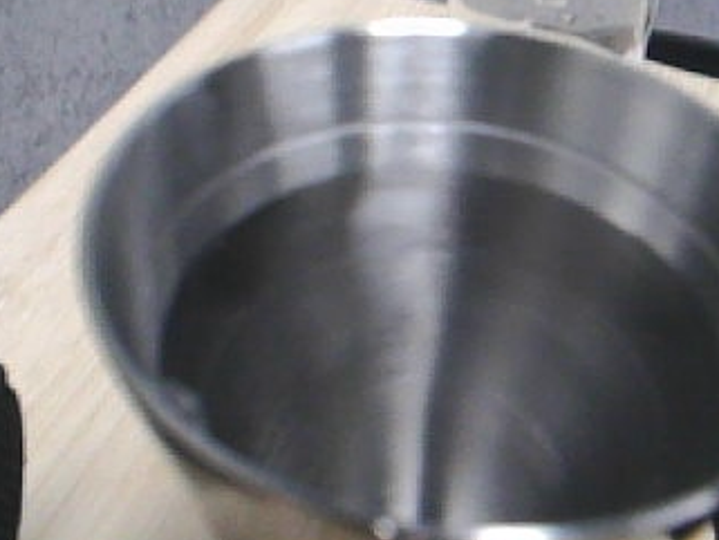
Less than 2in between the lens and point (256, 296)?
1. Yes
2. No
2

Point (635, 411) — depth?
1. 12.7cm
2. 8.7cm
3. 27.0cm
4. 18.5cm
1

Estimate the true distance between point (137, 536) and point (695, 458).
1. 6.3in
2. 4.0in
2

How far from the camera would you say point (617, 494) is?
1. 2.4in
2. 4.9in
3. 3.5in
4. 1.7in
2

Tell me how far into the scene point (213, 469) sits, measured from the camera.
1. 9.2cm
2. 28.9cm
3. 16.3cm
1

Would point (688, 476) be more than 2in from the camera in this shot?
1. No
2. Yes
2

